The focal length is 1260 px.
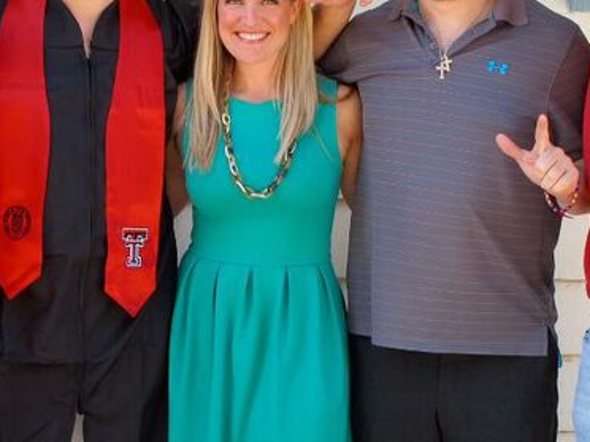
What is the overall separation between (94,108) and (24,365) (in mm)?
559

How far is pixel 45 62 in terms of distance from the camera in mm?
2648

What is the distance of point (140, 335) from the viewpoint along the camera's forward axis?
270 cm

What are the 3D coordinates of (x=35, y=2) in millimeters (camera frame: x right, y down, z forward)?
(-553, -467, 2701)

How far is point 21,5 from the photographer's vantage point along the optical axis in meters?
2.71

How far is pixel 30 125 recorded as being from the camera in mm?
2605

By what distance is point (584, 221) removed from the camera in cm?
322

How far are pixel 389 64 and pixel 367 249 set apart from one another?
0.39 m

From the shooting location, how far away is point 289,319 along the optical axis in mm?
2650

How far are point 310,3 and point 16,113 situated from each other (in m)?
0.67

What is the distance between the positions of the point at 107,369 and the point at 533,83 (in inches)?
42.3

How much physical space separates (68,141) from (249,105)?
389 mm

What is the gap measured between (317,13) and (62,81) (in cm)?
58

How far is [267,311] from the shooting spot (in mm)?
2656

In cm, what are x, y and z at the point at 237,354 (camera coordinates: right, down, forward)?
(-12, 28, 265)

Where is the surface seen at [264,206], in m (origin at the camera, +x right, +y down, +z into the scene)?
(-0.06, -0.03, 2.65)

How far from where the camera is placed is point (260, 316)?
2.65 meters

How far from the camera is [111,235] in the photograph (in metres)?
2.63
